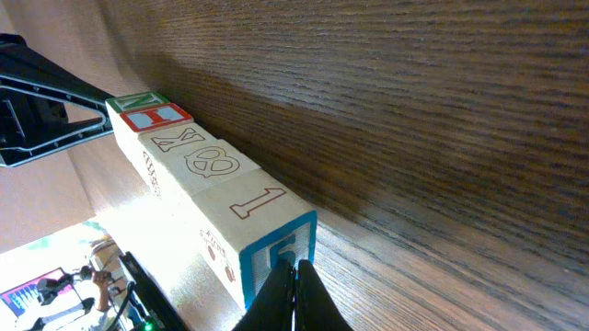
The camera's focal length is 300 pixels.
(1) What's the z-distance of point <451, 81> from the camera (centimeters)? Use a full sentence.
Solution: In camera coordinates, point <451, 81> has a depth of 6.6cm.
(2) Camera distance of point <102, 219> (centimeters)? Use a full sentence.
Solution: The camera sees point <102, 219> at a depth of 72.4cm.
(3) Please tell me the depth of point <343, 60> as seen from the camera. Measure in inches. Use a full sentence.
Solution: The depth of point <343, 60> is 3.3in.
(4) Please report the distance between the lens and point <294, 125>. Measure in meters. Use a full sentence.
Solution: From where the picture was taken, point <294, 125> is about 0.108m away.
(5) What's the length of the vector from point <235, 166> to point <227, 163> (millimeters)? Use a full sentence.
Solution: The distance separating point <235, 166> and point <227, 163> is roughly 5mm.
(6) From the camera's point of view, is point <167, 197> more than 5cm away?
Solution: Yep.
